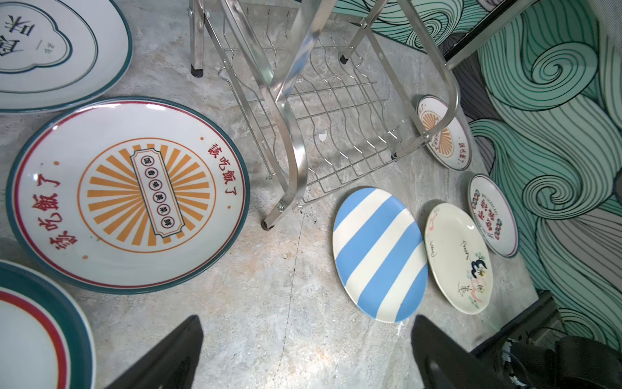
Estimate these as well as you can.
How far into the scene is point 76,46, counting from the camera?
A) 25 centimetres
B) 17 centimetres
A
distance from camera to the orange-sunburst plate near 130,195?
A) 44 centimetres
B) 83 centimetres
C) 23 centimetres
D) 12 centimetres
C
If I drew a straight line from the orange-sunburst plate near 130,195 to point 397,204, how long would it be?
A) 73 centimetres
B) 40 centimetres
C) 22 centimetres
B
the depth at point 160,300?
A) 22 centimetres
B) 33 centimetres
A
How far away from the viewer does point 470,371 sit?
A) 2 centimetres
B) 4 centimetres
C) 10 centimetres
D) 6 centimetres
D
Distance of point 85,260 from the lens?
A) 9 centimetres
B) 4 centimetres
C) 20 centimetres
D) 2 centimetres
C
